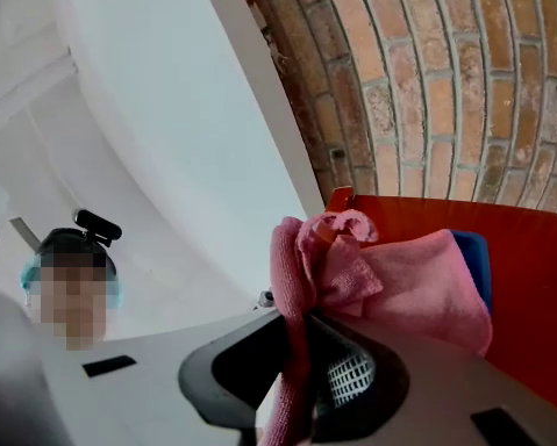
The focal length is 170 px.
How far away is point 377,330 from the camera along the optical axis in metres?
0.07

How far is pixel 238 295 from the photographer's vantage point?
7.433ft

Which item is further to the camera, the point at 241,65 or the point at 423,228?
the point at 241,65

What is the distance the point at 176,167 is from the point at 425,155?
824 mm

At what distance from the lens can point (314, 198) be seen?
17.41 inches

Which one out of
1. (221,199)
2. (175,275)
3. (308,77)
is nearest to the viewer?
(308,77)

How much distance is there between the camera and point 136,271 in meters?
1.39

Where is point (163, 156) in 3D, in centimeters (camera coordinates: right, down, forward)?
(-49.4, -28.1, 66.1)

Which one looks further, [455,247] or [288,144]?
[288,144]

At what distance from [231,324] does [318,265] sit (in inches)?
2.37

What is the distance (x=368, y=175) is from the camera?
1.301 feet

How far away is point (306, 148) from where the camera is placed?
44.1 cm

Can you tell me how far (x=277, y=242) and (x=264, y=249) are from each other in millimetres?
625

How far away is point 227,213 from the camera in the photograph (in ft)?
2.20

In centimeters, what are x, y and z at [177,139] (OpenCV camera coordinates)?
(-33.4, -26.8, 50.7)

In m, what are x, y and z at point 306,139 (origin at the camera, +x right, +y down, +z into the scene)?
(0.069, -0.217, 0.425)

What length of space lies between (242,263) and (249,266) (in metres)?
0.06

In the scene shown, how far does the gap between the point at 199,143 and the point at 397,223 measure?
1.666 feet

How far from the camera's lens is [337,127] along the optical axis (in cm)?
35.5

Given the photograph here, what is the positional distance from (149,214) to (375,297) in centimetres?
194.6

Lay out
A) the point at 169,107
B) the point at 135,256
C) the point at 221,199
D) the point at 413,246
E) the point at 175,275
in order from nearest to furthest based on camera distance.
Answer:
the point at 413,246 → the point at 169,107 → the point at 221,199 → the point at 135,256 → the point at 175,275

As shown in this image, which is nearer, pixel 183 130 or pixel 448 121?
pixel 448 121

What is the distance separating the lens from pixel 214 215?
0.77m
